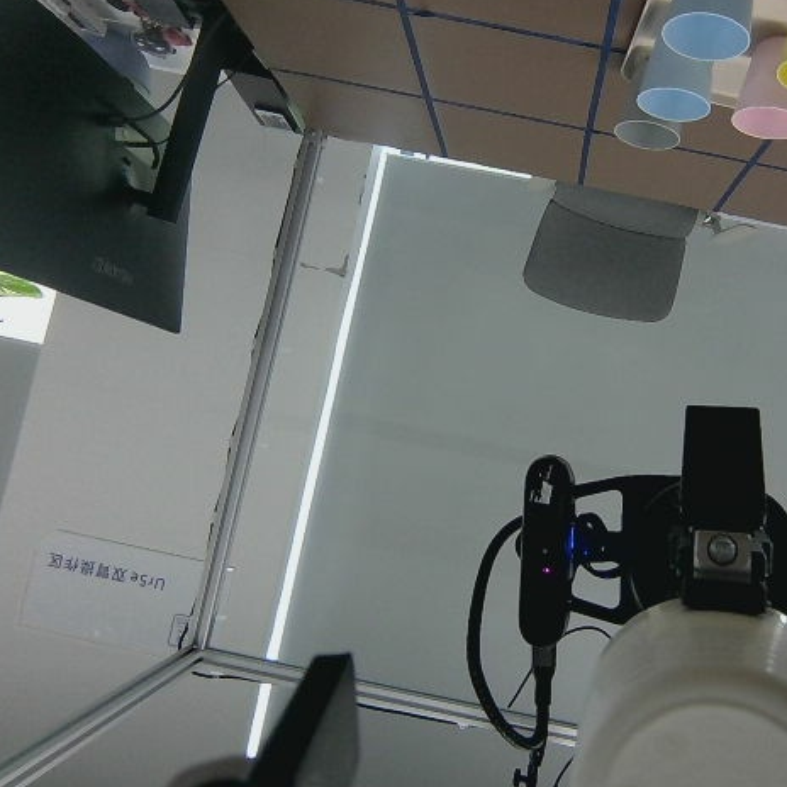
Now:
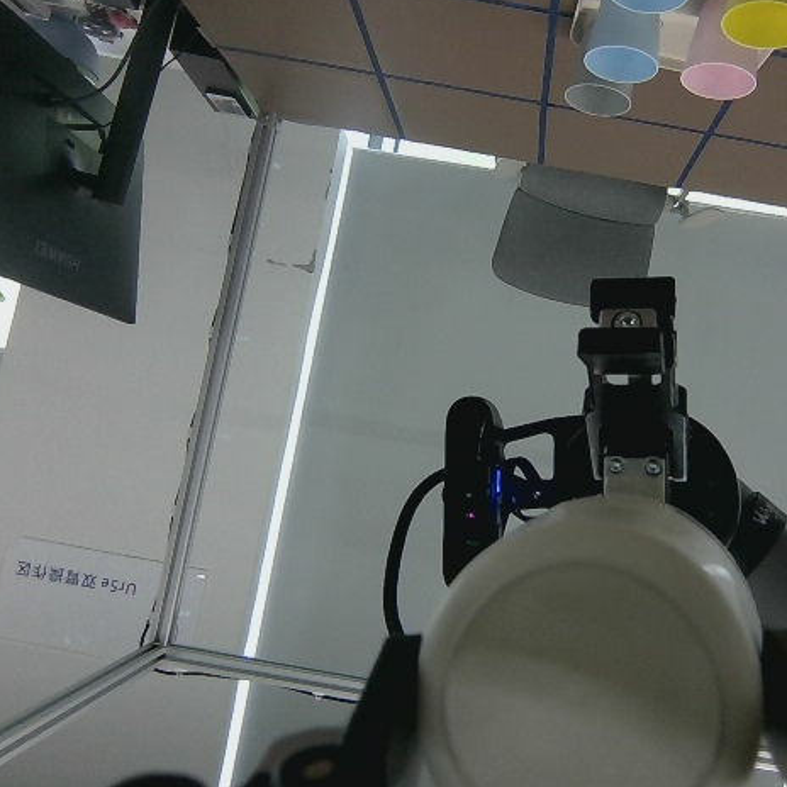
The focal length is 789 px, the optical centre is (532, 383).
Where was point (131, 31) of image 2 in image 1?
[185, 49]
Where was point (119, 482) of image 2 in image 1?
[151, 478]
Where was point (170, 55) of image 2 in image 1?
[224, 75]
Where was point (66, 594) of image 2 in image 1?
[97, 587]
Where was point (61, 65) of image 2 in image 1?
[121, 85]
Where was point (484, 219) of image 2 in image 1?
[514, 227]
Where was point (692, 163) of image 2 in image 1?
[732, 190]
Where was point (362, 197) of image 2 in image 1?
[394, 203]
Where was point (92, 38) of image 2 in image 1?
[145, 53]
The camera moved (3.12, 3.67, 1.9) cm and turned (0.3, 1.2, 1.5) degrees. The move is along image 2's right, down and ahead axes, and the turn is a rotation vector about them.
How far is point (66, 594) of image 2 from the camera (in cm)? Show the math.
Match in image 1: (97, 587)
Lens distortion: small
Corrected for the turn = (97, 587) rotated by (-0.3, -1.2, -1.5) degrees = (80, 606)
Disparity in x = 80 − 66 = 14 px
Pixels from centre = 80 − 532 = -452 px
Depth = (focal length × move right − pixels from centre × move ahead) ÷ disparity = (789 × 3.12 − (-452) × 1.9) ÷ 14 = (2461.68 − (-858.8)) ÷ 14 = 3320.48 ÷ 14 = 237.2 cm
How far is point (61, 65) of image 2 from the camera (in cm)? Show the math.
Match in image 1: (121, 85)
Lens distortion: small
Corrected for the turn = (121, 85) rotated by (-0.3, -1.2, -1.5) degrees = (93, 98)
Disparity in y = 98 − 65 = 33 px
Pixels from centre = 98 − 383 = -285 px
Depth = (focal length × move down − pixels from centre × move ahead) ÷ disparity = (789 × 3.67 − (-285) × 1.9) ÷ 33 = (2895.63 − (-541.5)) ÷ 33 = 3437.13 ÷ 33 = 104.2 cm
